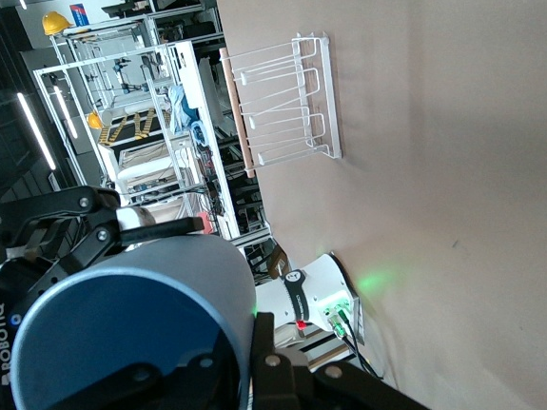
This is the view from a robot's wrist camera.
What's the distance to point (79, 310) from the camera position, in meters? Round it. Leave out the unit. 0.16
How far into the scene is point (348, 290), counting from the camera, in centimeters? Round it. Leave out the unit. 92
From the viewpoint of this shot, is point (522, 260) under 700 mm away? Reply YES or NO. YES
